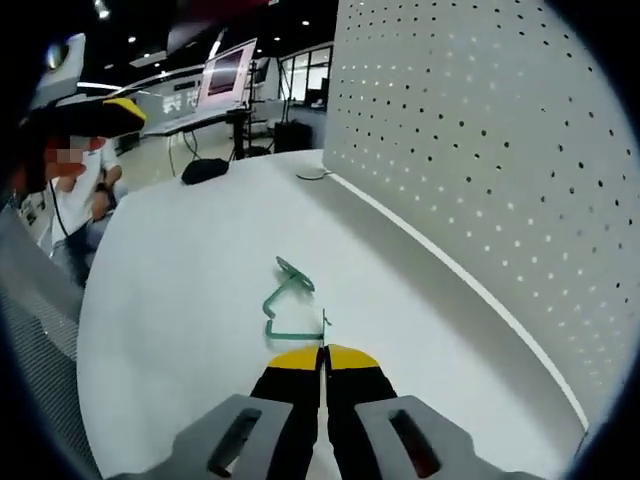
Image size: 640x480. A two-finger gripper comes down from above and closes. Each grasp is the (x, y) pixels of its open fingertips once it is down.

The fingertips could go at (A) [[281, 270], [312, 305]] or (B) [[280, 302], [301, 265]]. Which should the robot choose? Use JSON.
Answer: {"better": "B", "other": "finger_hits_object"}

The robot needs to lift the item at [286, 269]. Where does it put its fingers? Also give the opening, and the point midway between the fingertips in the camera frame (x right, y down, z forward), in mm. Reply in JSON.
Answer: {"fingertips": [[286, 299], [298, 265]], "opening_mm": 40, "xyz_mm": [-26, 29, 180]}

